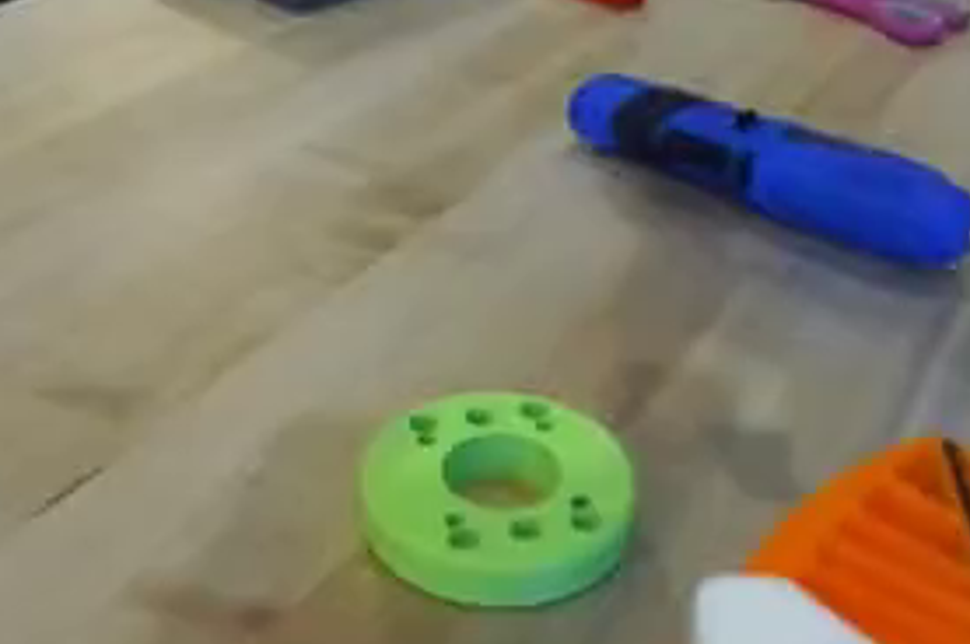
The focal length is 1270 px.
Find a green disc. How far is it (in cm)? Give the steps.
Pixel: (495, 474)
Opposite edges: (362, 500), (632, 500)
Apparent size = 632 − 362 = 270 px
True size ≈ 8.4 cm
Depth = focal length × true size / apparent size = 1270 × 8.4 / 270 = 39.5 cm
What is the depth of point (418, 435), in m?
0.421
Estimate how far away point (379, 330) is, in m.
0.499
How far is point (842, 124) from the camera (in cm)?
71.1
